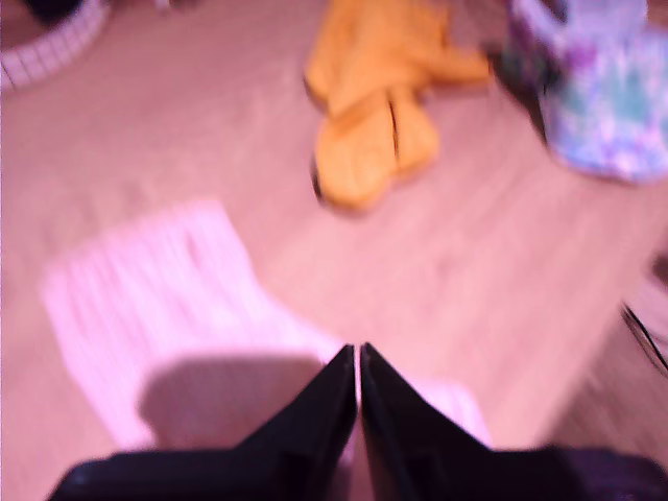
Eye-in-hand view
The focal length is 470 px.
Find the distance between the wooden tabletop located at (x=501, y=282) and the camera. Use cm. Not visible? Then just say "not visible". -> Roughly 29.3 centimeters.
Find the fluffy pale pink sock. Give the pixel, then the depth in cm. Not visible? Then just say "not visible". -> (x=168, y=312), 24.9 centimeters
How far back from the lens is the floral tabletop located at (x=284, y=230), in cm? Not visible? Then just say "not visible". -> not visible
